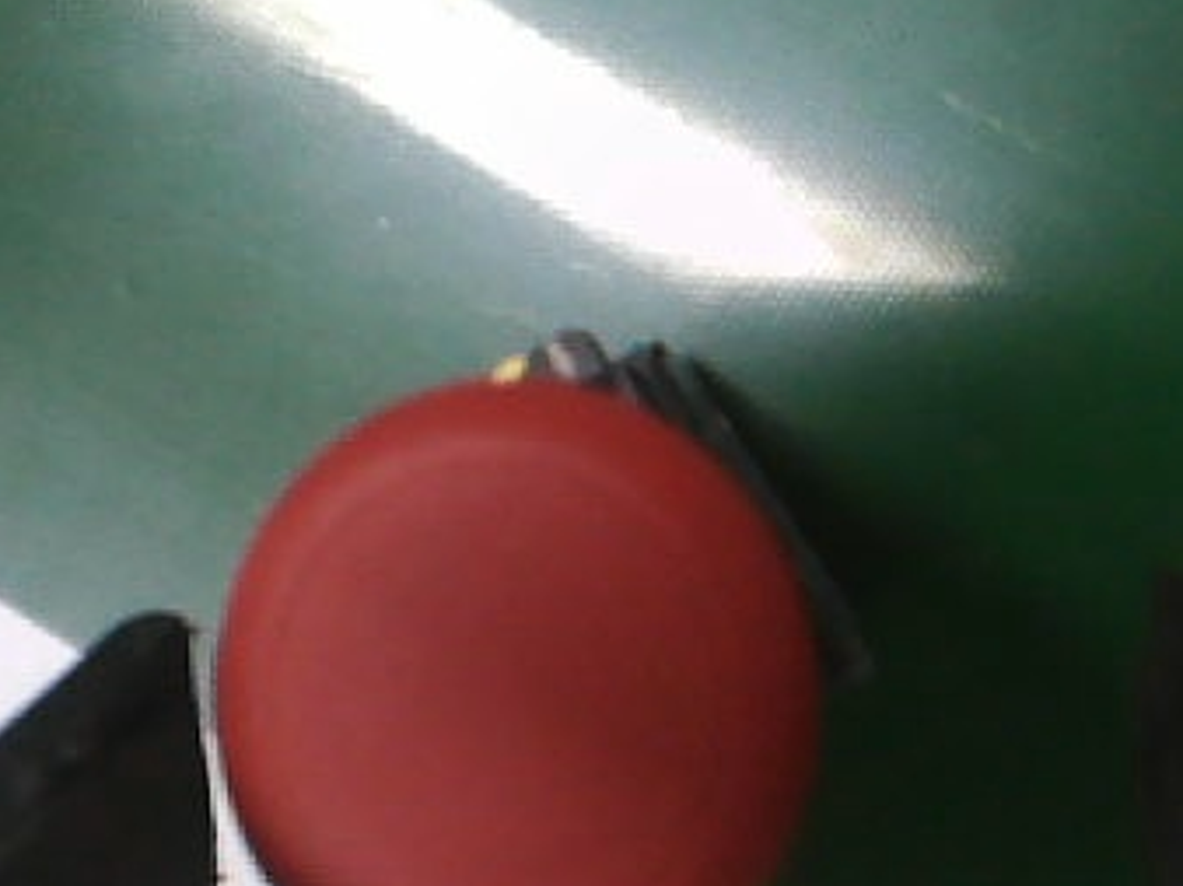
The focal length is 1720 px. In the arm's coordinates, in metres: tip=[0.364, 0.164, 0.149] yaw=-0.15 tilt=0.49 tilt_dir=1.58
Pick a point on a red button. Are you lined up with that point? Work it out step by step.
Red button: at (519, 670)
Going straight down, the gripper lands at: (698, 734)
Error right in the picture ≈ -0.008 m
Error up in the picture ≈ 0.007 m
Picture right, in the arm's axes = (cos(yaw), sin(yaw)) = (cos(-0.15), sin(-0.15)) = (0.989, -0.149)
Picture up, in the arm's axes = (-sin(yaw), cos(yaw)) = (0.149, 0.989)
Move = error right × picture right + error up × picture up = -0.008 × (0.989, -0.149) + 0.007 × (0.149, 0.989) = (-0.007, 0.008) m
Target = tip + move = (0.364, 0.164) + (-0.007, 0.008) = (0.357, 0.172) m
Length of the move = √((-0.007)² + 0.008²) = 0.011 m
Lined up (within 0.02 m)? 0.011 < 0.02, so yes
